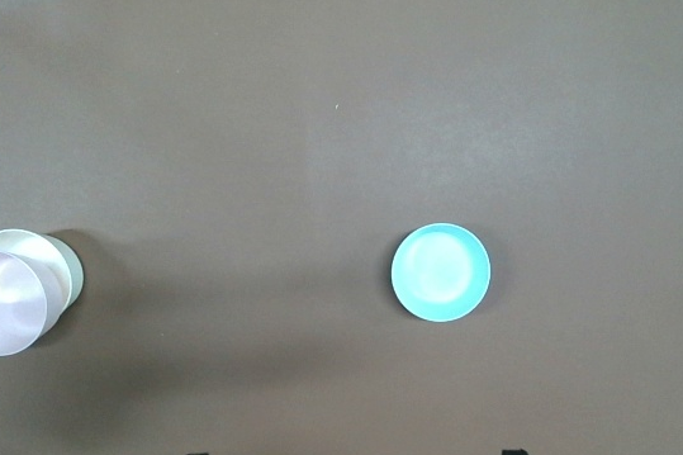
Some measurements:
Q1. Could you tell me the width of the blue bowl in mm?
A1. Roughly 123 mm.

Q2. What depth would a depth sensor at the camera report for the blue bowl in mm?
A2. Roughly 620 mm.

